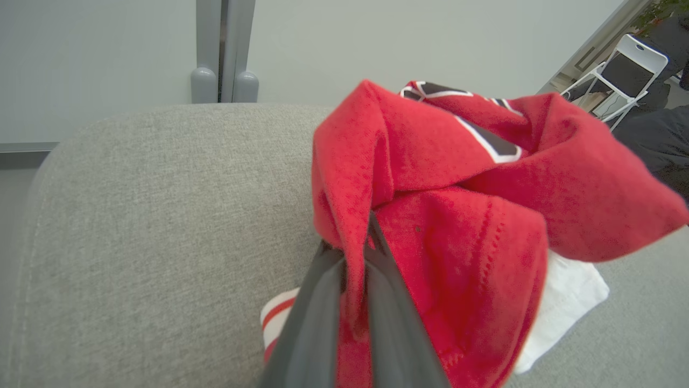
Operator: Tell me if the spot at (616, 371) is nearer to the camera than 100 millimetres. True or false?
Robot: False
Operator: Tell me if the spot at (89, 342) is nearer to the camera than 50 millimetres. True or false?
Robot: False
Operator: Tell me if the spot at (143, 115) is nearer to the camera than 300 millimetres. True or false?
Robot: True
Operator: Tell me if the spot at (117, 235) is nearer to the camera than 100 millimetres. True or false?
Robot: False
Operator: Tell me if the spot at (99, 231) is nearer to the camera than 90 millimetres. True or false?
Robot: False
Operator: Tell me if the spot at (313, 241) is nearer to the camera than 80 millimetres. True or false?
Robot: False
